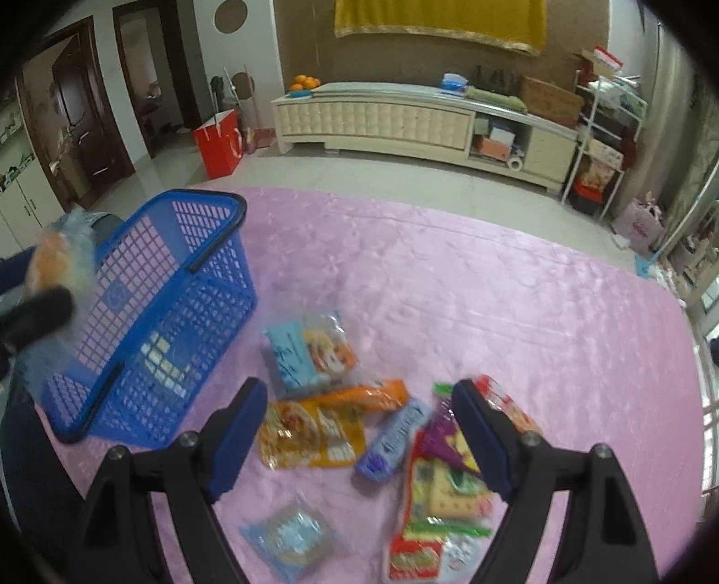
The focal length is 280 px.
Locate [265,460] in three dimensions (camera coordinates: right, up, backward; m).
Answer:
(-0.080, -0.141, -0.196)

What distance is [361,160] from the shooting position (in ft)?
4.652

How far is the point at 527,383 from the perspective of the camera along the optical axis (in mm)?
231

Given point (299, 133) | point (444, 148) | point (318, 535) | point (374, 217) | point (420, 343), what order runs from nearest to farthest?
1. point (318, 535)
2. point (420, 343)
3. point (374, 217)
4. point (444, 148)
5. point (299, 133)

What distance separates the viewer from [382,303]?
0.299m

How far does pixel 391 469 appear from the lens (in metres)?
0.180

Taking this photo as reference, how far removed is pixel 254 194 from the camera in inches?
18.08

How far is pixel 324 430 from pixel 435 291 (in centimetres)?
18.9

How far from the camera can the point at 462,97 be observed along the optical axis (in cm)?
106.4

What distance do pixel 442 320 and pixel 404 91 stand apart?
1.339m

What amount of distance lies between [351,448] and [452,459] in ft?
0.267

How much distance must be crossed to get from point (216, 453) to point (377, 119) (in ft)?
5.027

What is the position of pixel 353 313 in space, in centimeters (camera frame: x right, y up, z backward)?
(-0.6, -2.2, -29.2)

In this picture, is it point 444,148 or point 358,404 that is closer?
point 358,404

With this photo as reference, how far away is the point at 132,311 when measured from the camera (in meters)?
0.261

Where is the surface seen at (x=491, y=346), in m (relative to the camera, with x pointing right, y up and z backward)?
(0.134, -0.054, -0.261)

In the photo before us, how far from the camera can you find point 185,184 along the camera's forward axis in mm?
1484

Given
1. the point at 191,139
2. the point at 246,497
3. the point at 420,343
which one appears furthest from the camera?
the point at 191,139

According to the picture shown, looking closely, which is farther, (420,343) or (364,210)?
(364,210)

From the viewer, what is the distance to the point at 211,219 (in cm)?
25.4

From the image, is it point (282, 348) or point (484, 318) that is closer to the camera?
point (282, 348)

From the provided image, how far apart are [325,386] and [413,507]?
0.120m

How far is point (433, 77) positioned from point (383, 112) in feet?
1.469
